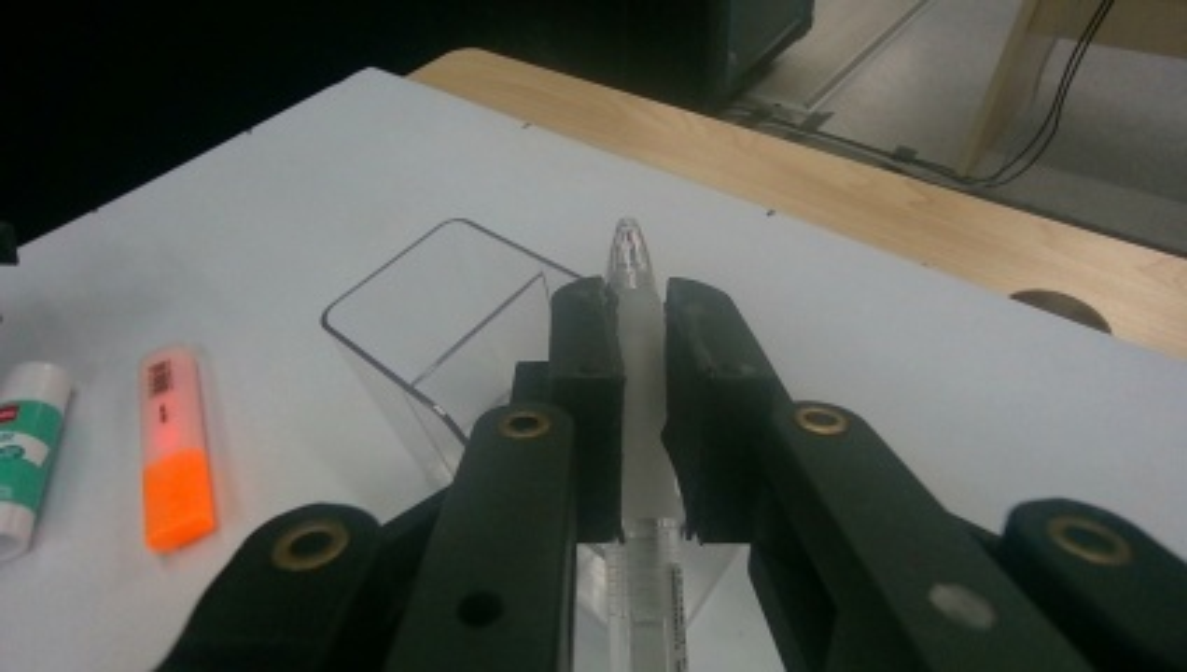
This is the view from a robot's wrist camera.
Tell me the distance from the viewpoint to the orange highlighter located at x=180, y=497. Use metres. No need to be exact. The camera is 0.25 m from the orange highlighter located at x=180, y=497.
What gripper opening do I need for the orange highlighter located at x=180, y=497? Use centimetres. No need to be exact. Approximately 3 cm.
